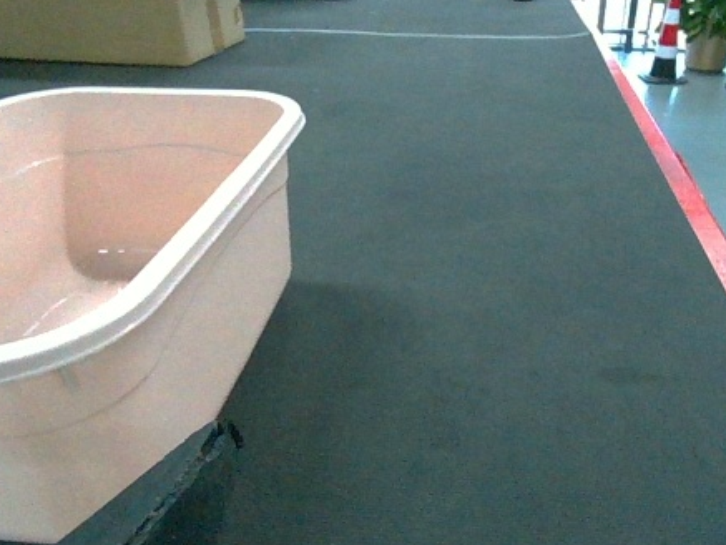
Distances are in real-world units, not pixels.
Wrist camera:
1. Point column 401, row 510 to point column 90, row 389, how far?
approx. 0.171 metres
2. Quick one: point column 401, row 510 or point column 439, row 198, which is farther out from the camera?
point column 439, row 198
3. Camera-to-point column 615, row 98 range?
approx. 1.018 metres
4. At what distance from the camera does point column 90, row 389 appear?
approx. 0.279 metres
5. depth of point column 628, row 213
approx. 0.666 metres
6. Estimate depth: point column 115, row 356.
approx. 0.283 metres
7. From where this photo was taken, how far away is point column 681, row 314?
approx. 0.497 metres
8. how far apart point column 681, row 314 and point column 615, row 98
approx. 0.623 metres
